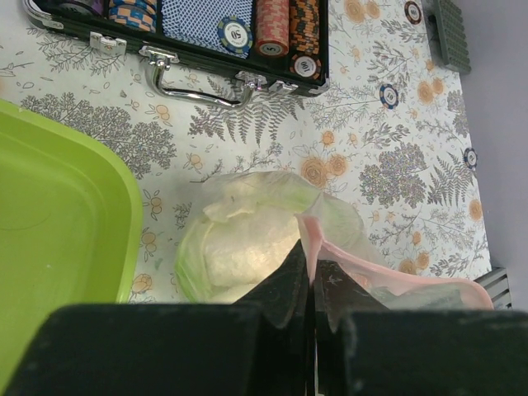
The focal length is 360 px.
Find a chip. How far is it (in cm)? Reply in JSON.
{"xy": [233, 29], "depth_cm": 38.5}
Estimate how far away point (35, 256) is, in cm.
29.6
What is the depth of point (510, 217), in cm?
68.7
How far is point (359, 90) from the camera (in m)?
0.52
